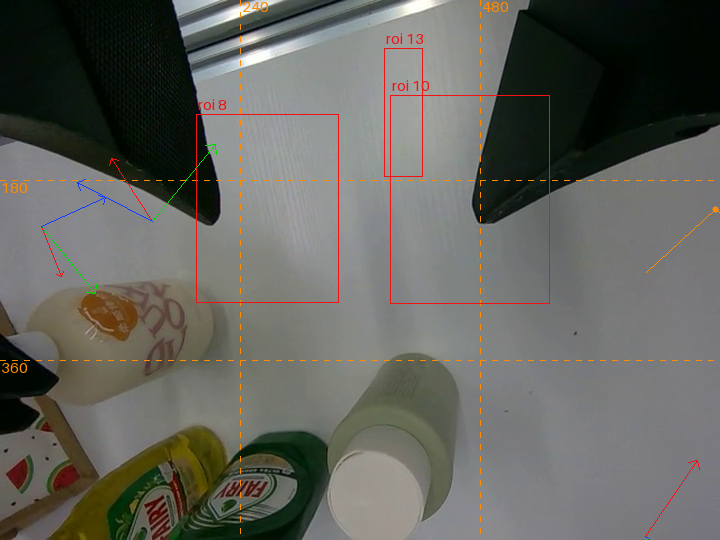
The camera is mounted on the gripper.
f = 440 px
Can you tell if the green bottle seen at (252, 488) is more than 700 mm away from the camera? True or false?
false

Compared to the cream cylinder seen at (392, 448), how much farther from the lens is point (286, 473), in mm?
approx. 109 mm

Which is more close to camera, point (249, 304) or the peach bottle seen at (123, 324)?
the peach bottle seen at (123, 324)

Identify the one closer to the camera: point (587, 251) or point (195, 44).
point (587, 251)

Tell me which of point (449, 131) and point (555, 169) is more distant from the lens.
point (449, 131)

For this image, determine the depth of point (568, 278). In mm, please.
approx. 319 mm

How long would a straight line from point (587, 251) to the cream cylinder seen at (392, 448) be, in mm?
approx. 207 mm

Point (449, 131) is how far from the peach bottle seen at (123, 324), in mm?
approx. 265 mm

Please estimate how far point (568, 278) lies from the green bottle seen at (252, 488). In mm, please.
approx. 270 mm

